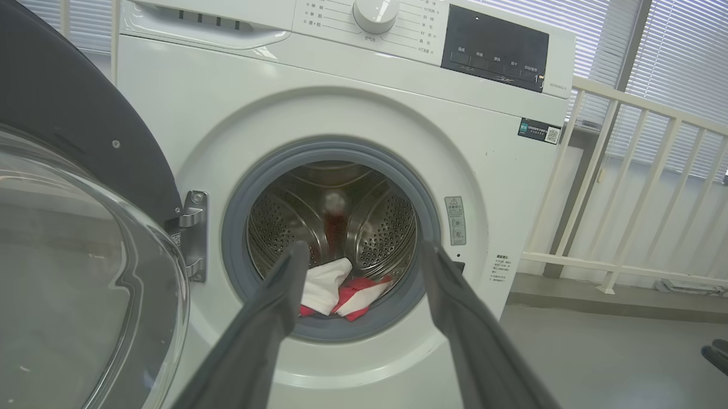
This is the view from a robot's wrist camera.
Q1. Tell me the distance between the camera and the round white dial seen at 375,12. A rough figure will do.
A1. 0.35 m

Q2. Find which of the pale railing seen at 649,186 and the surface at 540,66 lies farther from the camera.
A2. The pale railing seen at 649,186

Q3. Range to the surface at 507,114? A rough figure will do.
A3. 0.41 m

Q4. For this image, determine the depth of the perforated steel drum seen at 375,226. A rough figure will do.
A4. 0.80 m

